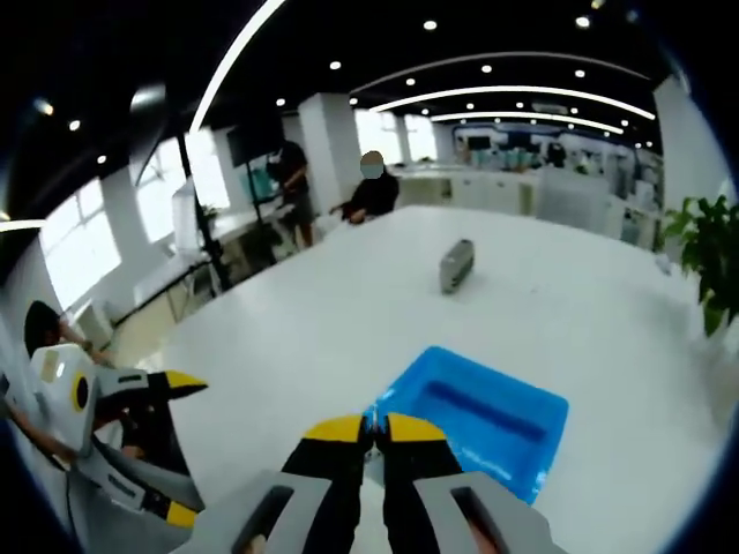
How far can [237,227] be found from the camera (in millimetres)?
1776

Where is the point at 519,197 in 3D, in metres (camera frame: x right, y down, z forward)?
(1.345, -0.878, 1.844)

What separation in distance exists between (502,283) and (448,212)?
22.66 inches

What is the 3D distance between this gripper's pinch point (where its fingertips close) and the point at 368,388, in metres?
0.178

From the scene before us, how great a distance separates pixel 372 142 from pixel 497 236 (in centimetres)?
417.9

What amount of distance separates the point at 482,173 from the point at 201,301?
283.2cm

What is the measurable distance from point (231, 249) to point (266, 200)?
967 millimetres

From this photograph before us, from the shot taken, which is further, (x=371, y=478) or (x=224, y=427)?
(x=224, y=427)

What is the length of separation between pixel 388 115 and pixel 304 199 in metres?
3.387

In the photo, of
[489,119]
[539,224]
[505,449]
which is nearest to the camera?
[505,449]

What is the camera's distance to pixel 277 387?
1.017 feet

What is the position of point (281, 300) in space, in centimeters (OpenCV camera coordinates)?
(-20.3, 1.6, 52.0)

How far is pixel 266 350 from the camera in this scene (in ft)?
1.254

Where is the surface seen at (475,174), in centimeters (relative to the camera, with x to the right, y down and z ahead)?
(99.8, -115.4, 204.1)

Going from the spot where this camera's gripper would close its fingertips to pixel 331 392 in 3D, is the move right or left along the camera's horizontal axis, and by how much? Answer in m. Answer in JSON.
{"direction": "left", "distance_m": 0.056}

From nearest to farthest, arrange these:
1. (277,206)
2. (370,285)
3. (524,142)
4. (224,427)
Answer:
(224,427) < (370,285) < (277,206) < (524,142)

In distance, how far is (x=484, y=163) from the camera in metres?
3.518

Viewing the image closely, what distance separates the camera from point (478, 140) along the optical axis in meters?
3.365

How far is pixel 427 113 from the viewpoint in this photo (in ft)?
14.109

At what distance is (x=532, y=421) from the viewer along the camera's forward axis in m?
0.192

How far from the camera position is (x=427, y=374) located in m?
0.267

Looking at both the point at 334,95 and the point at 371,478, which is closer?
the point at 371,478

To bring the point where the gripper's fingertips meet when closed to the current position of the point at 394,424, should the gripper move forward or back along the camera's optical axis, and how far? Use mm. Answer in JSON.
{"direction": "back", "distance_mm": 37}

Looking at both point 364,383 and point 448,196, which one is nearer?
point 364,383

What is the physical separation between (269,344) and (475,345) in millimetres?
333

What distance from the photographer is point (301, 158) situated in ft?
6.357

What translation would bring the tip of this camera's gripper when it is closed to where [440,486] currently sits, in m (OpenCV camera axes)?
(0.014, -0.010, -0.077)
